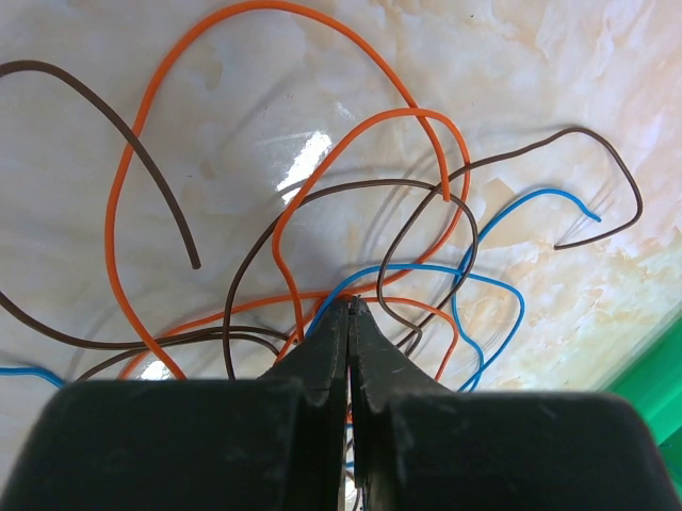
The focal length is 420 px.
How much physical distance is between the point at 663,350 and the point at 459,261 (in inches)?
9.53

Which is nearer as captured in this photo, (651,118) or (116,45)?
(116,45)

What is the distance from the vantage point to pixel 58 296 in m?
0.108

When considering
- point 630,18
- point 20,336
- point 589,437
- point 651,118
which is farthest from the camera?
point 651,118

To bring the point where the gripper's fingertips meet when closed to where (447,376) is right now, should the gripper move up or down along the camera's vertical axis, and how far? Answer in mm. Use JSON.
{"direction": "down", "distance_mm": 41}

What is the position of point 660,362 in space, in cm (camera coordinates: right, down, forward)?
(22.8, 7.7, 29.9)

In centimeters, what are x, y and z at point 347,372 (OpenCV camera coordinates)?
(0.0, 2.5, 8.9)

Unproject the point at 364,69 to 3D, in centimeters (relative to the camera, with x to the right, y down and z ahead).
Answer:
(0.5, -5.0, 11.2)

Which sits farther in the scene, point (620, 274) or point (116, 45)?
point (620, 274)

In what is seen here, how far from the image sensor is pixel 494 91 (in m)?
0.133

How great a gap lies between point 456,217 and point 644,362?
259 millimetres

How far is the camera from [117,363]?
4.96 inches

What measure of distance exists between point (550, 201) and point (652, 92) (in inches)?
2.27

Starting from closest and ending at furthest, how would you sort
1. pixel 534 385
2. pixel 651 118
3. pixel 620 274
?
pixel 651 118 → pixel 620 274 → pixel 534 385

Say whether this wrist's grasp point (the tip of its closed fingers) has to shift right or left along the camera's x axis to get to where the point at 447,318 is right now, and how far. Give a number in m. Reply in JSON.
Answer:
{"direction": "right", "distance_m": 0.043}

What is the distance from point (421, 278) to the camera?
16.3 centimetres

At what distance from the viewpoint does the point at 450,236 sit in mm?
158

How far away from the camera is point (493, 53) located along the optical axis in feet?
0.413

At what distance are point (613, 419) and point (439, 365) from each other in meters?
0.175

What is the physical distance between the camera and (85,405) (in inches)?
1.31

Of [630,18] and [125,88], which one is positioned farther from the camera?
[630,18]

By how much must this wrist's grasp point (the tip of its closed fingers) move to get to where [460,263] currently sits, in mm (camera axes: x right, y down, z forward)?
(45, -16, 19)

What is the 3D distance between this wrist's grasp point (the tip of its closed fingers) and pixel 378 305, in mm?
16

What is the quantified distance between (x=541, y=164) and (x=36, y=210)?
0.533ft

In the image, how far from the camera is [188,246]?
0.116 meters

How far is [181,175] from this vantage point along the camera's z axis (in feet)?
0.348

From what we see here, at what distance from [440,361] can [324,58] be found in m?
0.147
